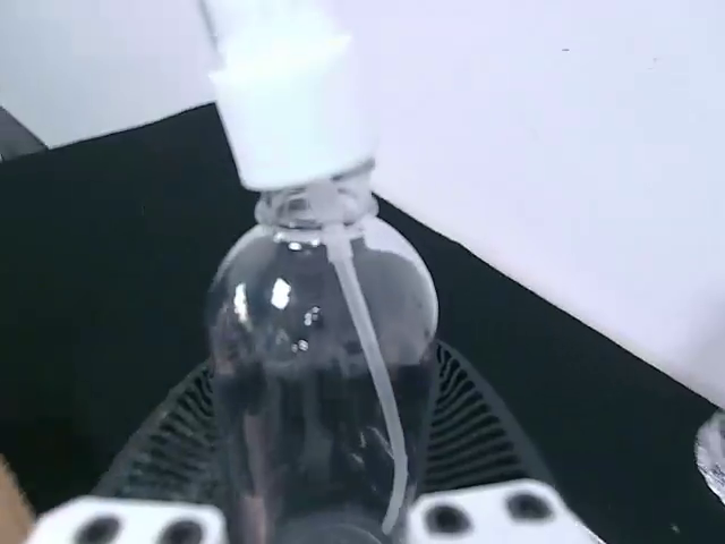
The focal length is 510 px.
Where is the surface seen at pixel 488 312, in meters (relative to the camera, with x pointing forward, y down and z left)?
(0.365, 0.032, -0.094)

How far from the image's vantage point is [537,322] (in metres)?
0.361

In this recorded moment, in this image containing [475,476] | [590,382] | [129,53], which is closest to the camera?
[475,476]

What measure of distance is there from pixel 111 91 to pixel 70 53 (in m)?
0.102

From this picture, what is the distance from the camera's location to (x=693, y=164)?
0.295 m

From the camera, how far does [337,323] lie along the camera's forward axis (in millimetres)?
95

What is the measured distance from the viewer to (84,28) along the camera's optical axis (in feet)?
2.221

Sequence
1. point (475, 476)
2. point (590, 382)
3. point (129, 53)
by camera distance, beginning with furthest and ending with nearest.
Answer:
1. point (129, 53)
2. point (590, 382)
3. point (475, 476)

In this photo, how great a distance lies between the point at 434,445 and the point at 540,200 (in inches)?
12.00

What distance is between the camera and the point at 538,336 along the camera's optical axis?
0.354m

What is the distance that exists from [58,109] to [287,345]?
0.960 meters

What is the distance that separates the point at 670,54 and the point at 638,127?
0.042m

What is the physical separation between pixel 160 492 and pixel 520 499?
57mm

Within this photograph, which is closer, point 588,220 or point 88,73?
point 588,220

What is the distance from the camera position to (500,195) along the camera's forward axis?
383mm

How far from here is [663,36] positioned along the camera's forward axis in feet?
0.916

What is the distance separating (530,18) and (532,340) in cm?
20.6

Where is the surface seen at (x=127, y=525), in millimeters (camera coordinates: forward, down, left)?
(73, 37, 32)

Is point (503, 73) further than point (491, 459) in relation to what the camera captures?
Yes

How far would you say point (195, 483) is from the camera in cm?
9.0

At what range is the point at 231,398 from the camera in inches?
3.95

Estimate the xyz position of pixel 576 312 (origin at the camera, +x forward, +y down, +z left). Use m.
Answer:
(0.379, 0.033, -0.161)

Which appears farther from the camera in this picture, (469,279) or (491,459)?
(469,279)
